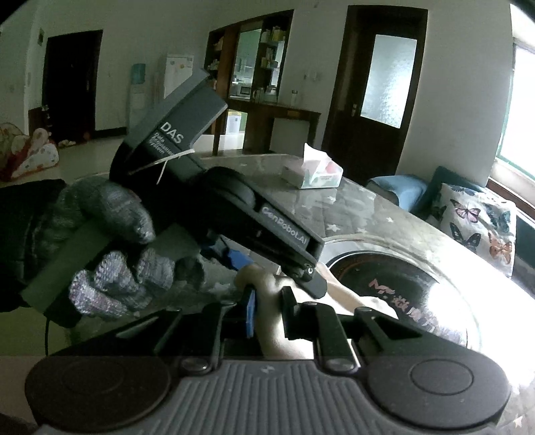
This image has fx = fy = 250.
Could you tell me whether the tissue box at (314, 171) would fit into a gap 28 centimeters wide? Yes
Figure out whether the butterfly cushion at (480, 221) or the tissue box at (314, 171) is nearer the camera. The tissue box
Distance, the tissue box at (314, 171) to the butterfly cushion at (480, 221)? 128.9 centimeters
